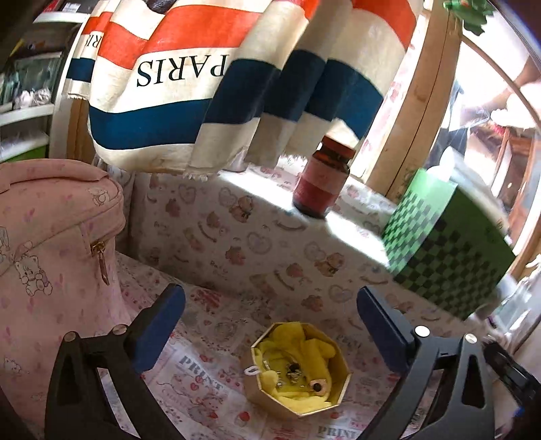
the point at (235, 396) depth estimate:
16.1 centimetres
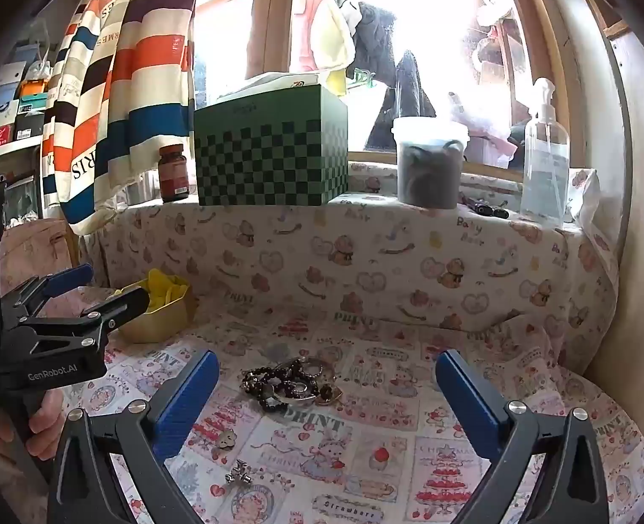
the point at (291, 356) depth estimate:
25.3 centimetres
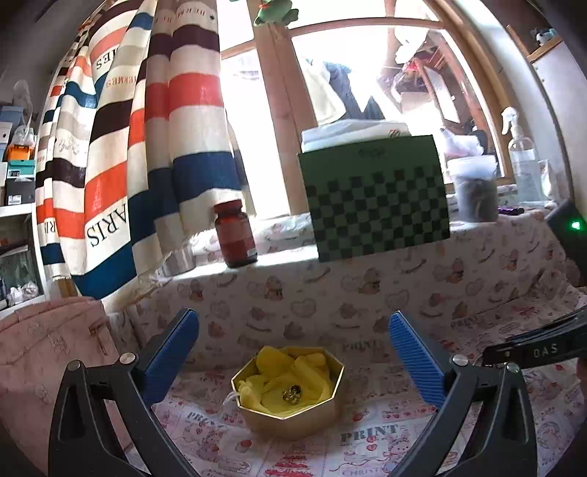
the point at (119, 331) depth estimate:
35.6 centimetres
